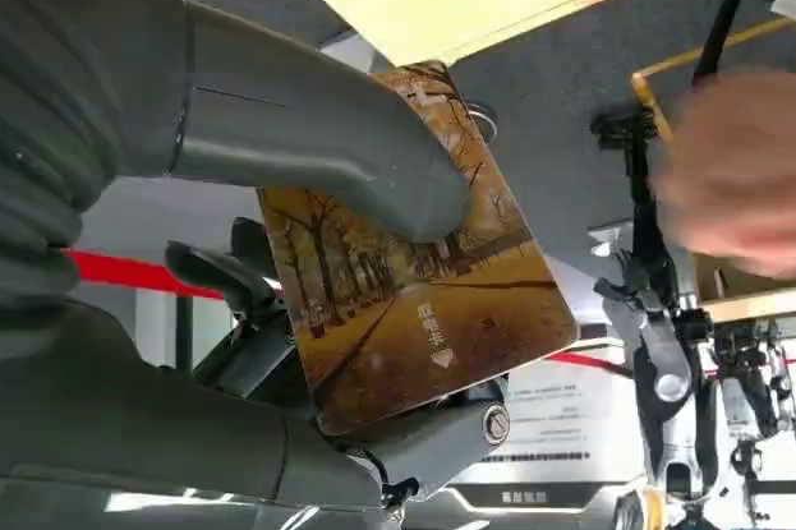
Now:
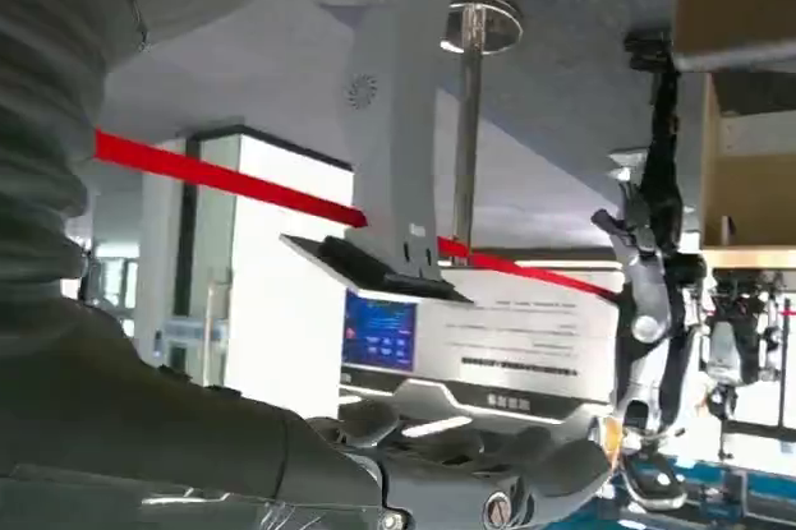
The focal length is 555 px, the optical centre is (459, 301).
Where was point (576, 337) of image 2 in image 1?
[582, 418]
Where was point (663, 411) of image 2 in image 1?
[704, 471]
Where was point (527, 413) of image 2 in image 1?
[545, 505]
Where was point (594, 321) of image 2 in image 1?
[597, 399]
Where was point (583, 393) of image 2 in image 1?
[599, 476]
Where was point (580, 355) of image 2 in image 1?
[589, 436]
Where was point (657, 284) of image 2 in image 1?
[670, 342]
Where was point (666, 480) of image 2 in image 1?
out of view
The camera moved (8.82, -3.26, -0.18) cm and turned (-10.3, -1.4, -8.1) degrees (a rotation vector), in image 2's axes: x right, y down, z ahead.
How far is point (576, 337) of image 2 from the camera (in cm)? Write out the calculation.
Same point in image 1: (582, 418)
Lens distortion: small
With the camera's turn undone = (582, 418) rotated by (10.3, 1.4, 8.1) degrees = (583, 334)
Disparity in x = 583 - 576 = 7 px, too small to triangulate
Depth by eye ~ 779.0 cm
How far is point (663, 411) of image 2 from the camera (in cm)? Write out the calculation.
Same point in image 1: (704, 471)
Lens distortion: small
With the camera's turn undone = (704, 471) rotated by (10.3, 1.4, 8.1) degrees = (691, 400)
Disparity in x = 691 - 663 = 28 px
Pixels from centre = 691 - 459 = 232 px
Depth = (focal length * move right - pixels from centre * move ahead) / disparity = (555 * 8.82 - 232 * (-0.18)) / 28 = (4895.1 - (-41.76)) / 28 = 4936.86 / 28 = 176.3 cm
